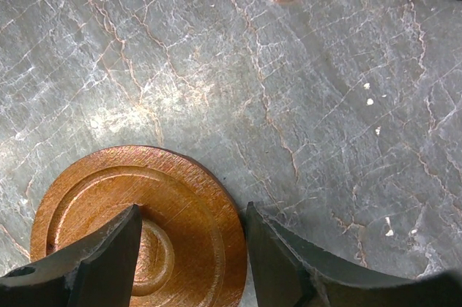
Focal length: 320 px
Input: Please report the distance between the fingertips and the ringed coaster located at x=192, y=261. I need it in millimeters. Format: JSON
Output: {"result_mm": 25}
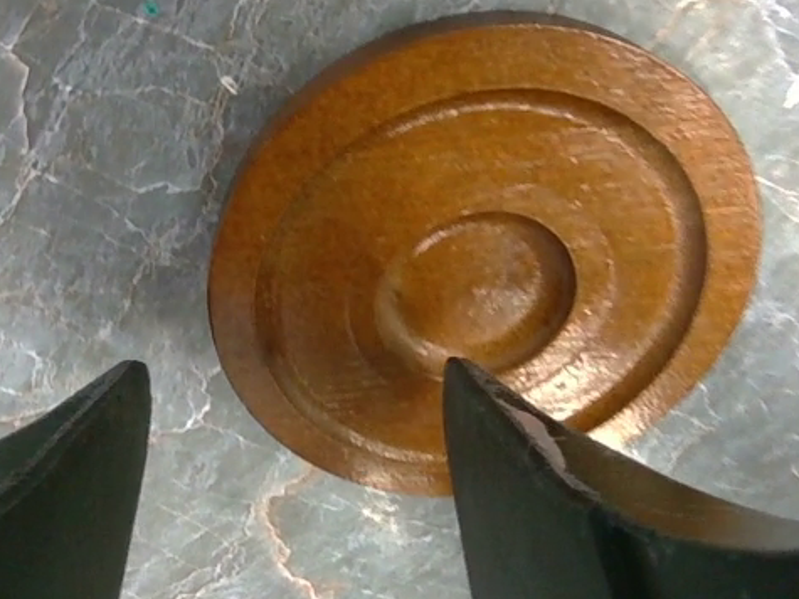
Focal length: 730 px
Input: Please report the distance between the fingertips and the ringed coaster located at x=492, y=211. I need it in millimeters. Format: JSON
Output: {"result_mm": 51}
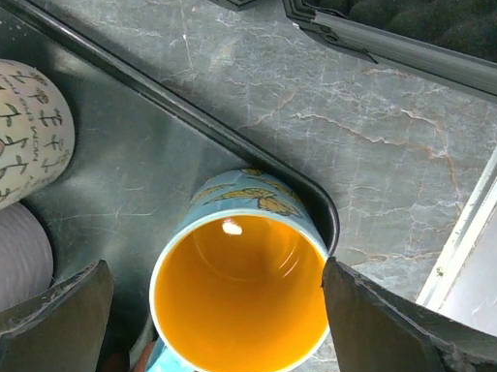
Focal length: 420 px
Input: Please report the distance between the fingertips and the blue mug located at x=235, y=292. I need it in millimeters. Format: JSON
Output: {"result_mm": 138}
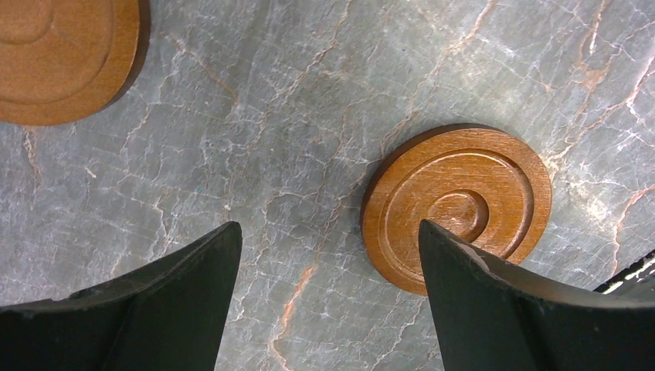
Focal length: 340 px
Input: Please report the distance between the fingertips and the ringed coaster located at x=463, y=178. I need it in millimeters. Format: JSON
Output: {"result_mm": 82}
